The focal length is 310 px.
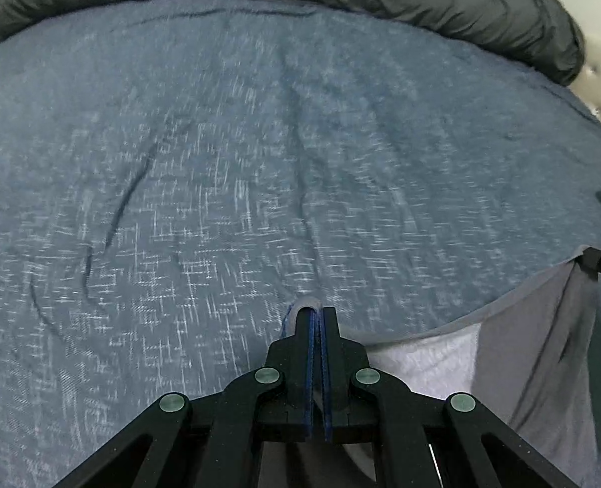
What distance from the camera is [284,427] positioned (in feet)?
0.201

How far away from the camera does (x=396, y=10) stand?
530 mm

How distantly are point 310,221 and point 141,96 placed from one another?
23.6 centimetres

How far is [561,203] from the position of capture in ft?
1.086

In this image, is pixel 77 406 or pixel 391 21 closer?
pixel 77 406

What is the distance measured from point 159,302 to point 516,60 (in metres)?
1.041

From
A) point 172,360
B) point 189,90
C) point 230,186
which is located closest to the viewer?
point 172,360

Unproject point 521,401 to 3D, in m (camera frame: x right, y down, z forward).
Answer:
(0.162, 0.120, 0.160)

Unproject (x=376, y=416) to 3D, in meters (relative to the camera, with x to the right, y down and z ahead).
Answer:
(0.017, 0.040, 0.061)

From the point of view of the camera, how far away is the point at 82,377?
0.463 ft

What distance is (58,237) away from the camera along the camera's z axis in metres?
0.181

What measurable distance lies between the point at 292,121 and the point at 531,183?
33.8cm

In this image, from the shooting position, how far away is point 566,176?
37.6cm

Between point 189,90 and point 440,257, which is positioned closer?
point 440,257

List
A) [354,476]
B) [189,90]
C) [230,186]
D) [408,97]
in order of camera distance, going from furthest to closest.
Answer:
[408,97], [189,90], [230,186], [354,476]

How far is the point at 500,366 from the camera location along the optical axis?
16.6 cm

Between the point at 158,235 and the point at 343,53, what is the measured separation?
40.0cm

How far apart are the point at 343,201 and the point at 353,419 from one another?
205 millimetres

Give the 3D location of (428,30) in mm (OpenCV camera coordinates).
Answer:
(313, -528, 574)

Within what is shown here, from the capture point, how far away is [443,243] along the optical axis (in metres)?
0.248

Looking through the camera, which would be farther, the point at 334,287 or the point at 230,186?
the point at 230,186

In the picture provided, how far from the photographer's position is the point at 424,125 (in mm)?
342

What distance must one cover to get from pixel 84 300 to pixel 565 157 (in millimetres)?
729
